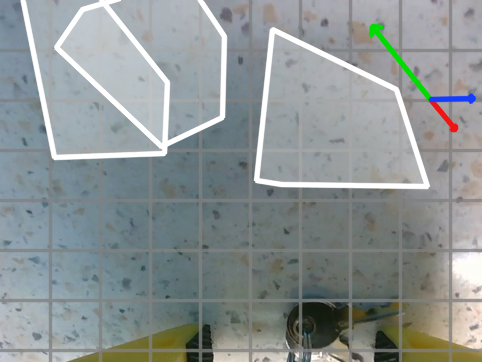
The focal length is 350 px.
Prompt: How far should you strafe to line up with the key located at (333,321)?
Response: 1.1 cm to the right.

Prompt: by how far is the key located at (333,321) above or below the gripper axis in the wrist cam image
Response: 0.9 cm up.

